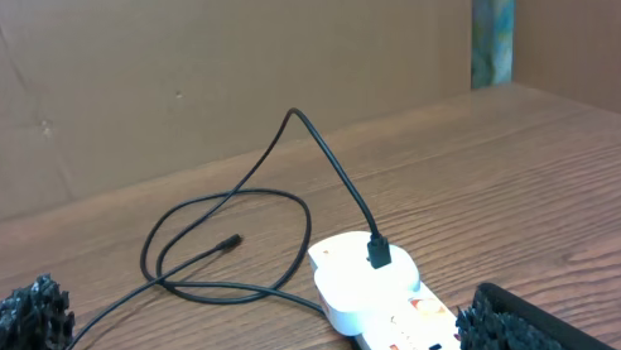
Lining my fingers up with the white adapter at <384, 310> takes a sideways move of 72 millimeters to the right.
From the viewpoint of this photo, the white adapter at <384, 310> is 269 millimeters away.
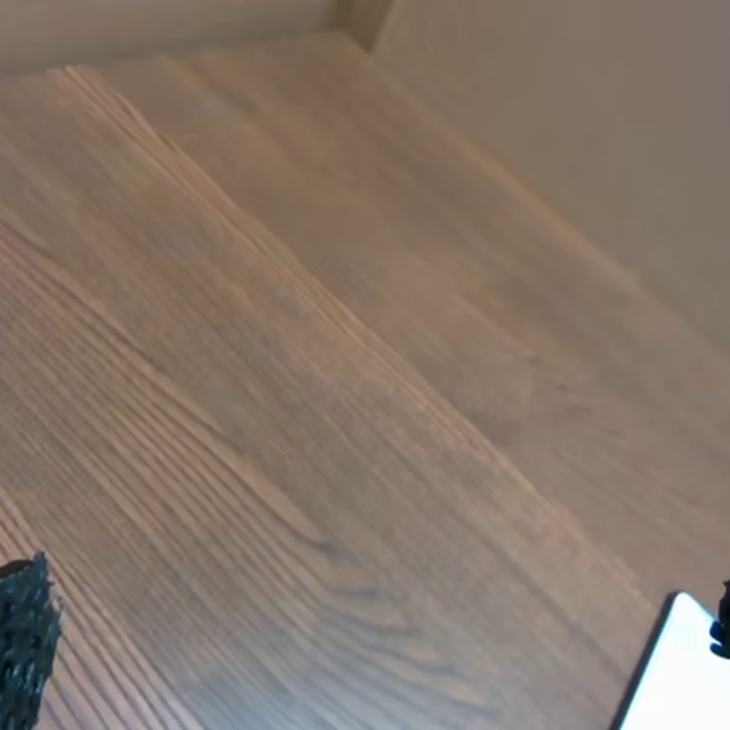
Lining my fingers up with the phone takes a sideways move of 209 millimeters to the right.
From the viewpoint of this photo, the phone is 431 millimeters away.
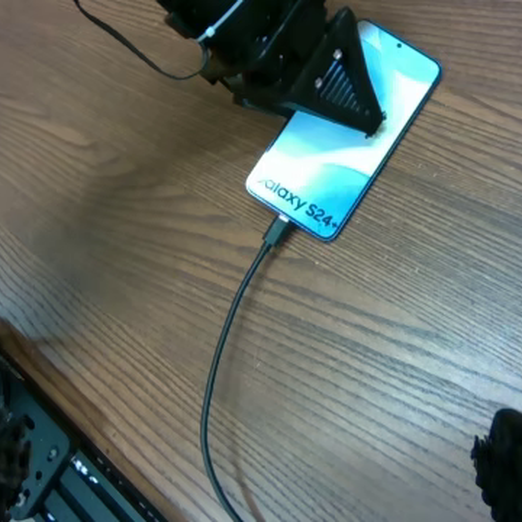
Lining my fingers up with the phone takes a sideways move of 42 millimeters to the right.
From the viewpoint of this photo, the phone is 345 millimeters away.
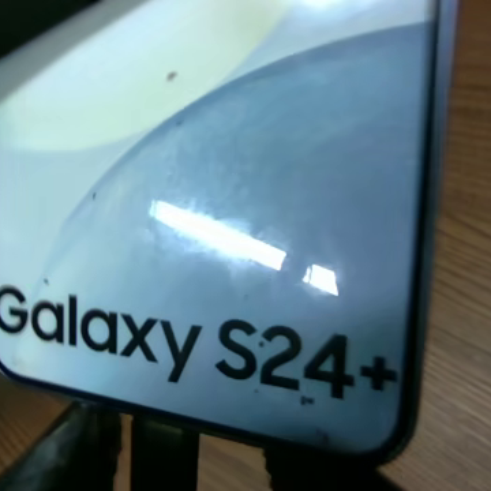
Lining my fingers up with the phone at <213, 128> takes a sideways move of 2 millimeters to the right.
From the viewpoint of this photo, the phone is 62 millimeters away.
